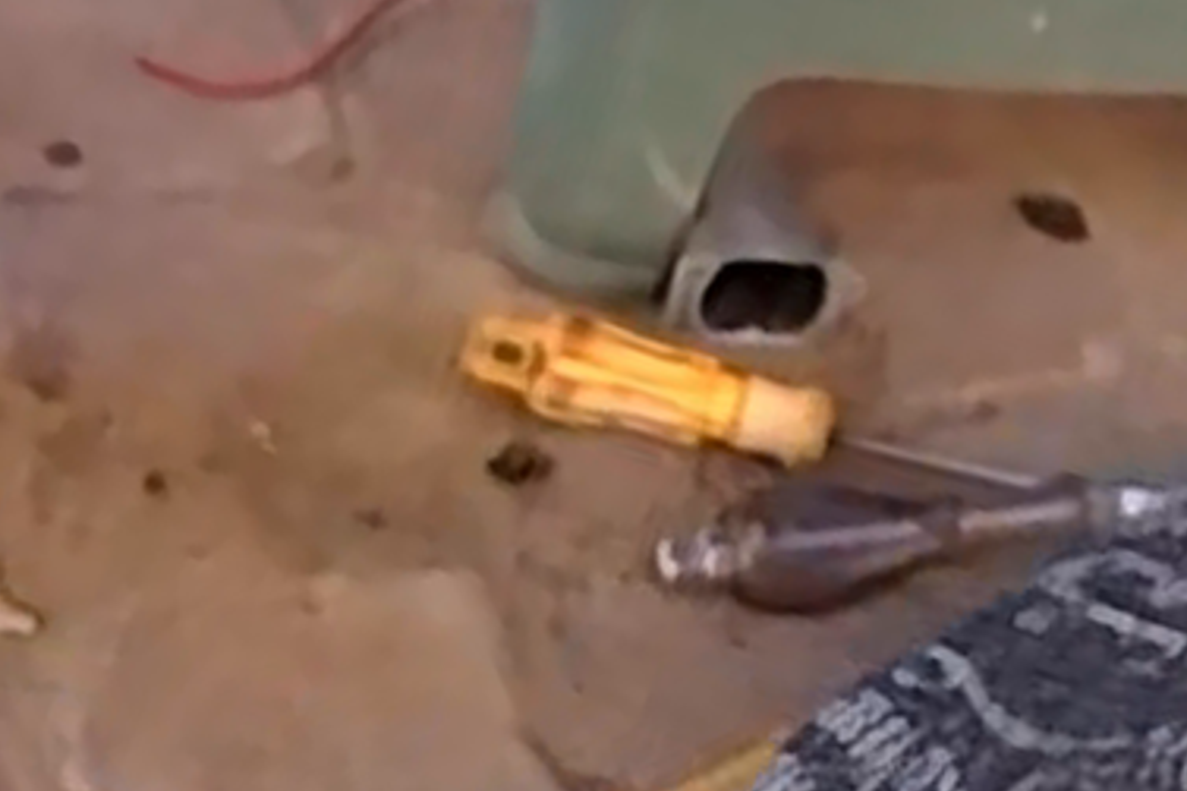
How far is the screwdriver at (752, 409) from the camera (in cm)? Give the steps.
Edge pixels: (463, 341), (1041, 484)
Real span across the line of sight ≈ 15.6 cm
Apparent span = √((1041 - 463)² + (484 - 341)²) = 595 px
Focal length ≈ 2300 px
Depth = focal length · real span / apparent span = 2300 · 15.6 / 595 = 60.3 cm
